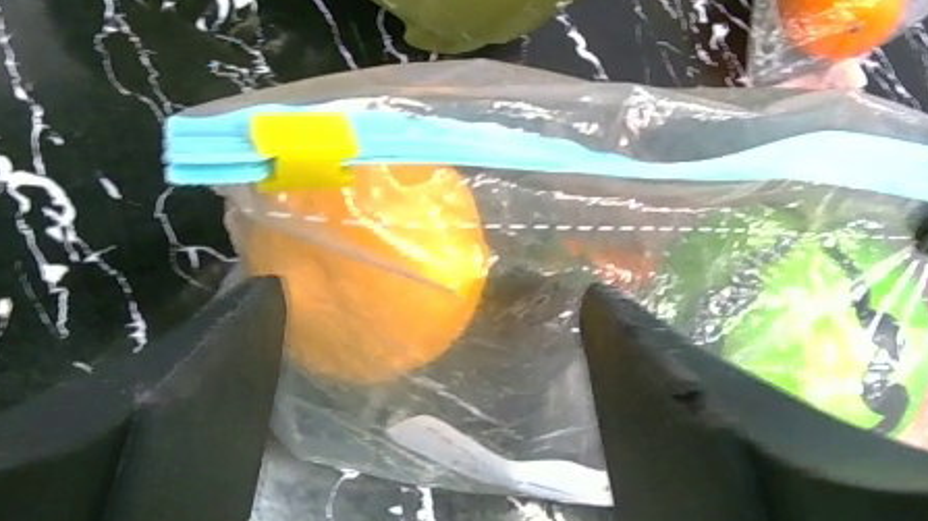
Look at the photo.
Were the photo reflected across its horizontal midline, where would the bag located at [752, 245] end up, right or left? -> Right
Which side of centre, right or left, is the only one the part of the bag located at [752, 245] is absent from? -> Left
